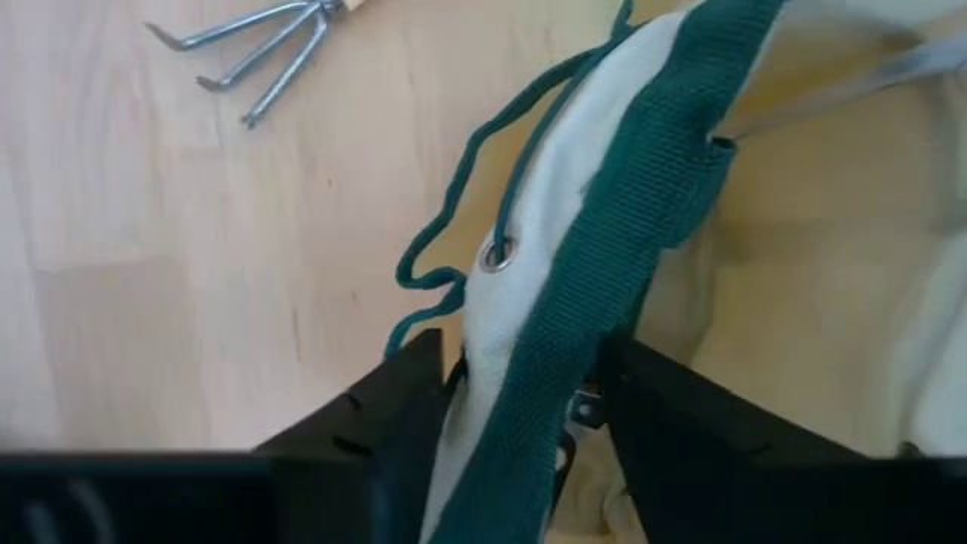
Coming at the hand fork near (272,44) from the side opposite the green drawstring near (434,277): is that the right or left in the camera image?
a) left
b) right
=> a
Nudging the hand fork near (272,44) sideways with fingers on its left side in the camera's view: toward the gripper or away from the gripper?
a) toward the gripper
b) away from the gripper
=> a
